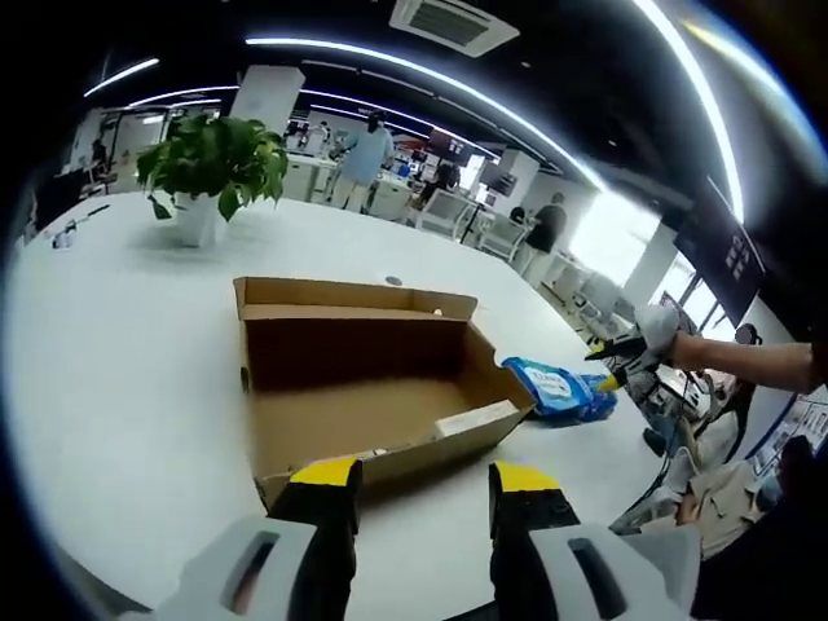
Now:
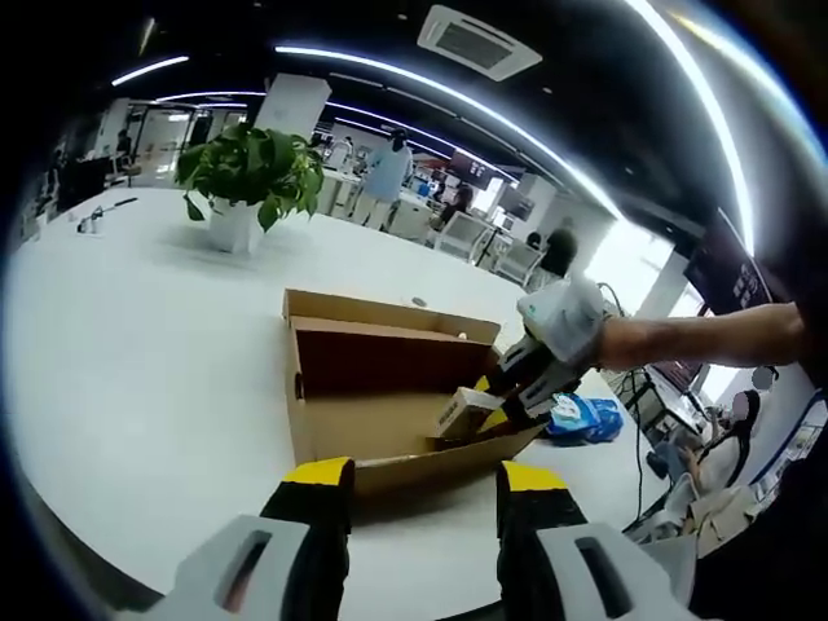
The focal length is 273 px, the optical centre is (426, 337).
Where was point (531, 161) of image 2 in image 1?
[512, 136]
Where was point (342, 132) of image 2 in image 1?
[318, 118]
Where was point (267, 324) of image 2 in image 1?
[228, 316]
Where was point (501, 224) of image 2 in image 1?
[483, 200]
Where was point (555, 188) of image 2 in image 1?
[538, 162]
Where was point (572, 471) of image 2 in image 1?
[564, 454]
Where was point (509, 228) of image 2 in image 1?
[491, 204]
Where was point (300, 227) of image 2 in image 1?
[270, 214]
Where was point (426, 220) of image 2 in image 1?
[406, 200]
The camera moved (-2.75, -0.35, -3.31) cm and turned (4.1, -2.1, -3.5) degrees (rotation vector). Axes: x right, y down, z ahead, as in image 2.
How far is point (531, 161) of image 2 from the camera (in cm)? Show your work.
Match in image 1: (512, 136)
Lens distortion: too large to triangulate
Depth by eye: about 422.9 cm
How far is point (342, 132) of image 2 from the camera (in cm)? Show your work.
Match in image 1: (318, 118)
Lens distortion: too large to triangulate
Depth by eye: about 445.7 cm
